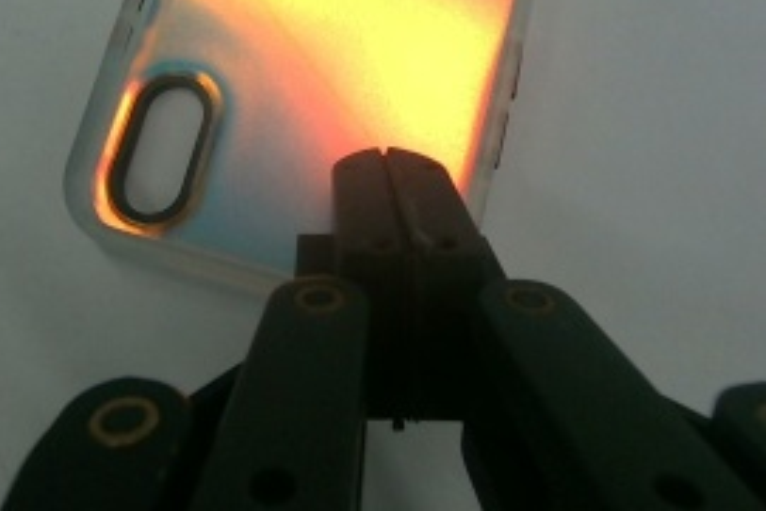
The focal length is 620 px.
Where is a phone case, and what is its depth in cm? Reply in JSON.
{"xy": [326, 9], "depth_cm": 12.3}
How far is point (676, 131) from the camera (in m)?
0.112
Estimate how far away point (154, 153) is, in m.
0.122
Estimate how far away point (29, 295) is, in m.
0.120
